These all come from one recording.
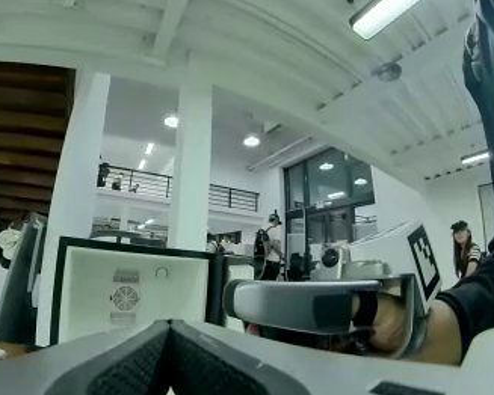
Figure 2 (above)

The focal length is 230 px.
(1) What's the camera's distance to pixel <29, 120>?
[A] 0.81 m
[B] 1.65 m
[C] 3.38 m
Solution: [B]
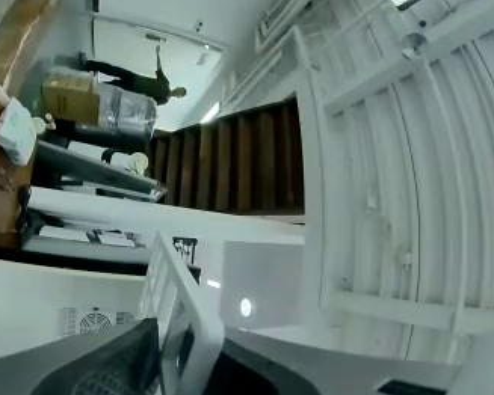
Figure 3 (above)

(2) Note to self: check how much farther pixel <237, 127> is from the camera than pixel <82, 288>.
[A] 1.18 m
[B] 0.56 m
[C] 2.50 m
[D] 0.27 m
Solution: [C]
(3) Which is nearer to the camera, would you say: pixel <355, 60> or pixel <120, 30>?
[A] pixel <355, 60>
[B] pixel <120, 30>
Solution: [A]
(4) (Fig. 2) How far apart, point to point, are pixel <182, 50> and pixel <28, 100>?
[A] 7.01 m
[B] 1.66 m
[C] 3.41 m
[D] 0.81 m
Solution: [B]
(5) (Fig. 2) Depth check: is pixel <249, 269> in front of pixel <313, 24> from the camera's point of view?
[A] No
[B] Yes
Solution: [B]
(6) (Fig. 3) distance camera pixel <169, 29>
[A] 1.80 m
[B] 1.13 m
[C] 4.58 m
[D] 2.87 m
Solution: [D]
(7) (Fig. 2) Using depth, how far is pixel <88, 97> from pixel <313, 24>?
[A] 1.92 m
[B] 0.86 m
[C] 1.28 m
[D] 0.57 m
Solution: [A]
